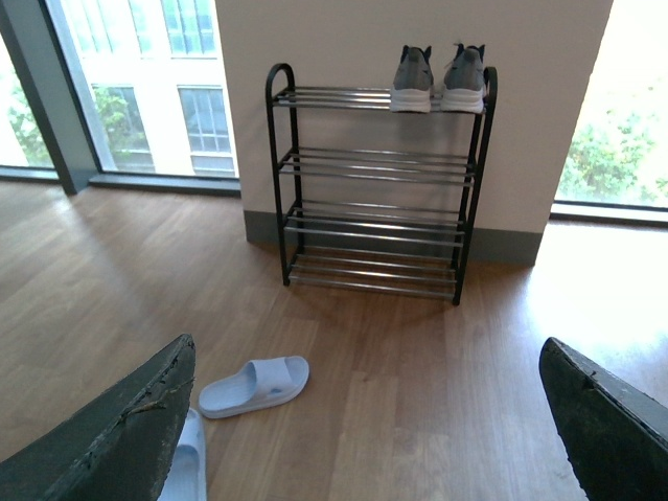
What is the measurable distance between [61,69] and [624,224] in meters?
2.200

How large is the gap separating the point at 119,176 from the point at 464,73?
1545 mm

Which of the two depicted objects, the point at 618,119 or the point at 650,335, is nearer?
the point at 650,335

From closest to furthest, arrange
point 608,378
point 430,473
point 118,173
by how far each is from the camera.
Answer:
point 608,378 < point 430,473 < point 118,173

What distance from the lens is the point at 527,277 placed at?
117.9 cm

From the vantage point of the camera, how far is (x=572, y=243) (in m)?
1.339

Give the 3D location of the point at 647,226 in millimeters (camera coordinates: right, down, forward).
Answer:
(1088, -84, 1432)

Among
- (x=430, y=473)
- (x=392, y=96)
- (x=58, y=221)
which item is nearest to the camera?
(x=430, y=473)

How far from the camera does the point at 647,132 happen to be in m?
1.348

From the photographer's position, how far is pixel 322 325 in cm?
100.7

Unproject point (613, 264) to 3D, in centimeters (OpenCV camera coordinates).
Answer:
(83.7, 4.1, 123.9)

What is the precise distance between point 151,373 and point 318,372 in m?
0.840

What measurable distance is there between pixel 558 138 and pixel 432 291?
0.505m

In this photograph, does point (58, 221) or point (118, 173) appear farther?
point (118, 173)

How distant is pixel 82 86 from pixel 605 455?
2.103m

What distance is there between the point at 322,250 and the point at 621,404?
4.083 feet

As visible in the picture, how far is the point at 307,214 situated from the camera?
1.290m

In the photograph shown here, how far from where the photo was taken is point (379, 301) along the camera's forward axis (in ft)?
3.560

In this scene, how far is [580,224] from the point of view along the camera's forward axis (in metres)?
1.451

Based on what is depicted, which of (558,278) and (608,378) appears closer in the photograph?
(608,378)

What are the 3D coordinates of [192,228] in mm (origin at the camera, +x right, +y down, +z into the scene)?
(-484, -75, 1428)

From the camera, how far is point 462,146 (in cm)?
110.3

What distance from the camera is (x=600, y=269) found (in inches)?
47.76
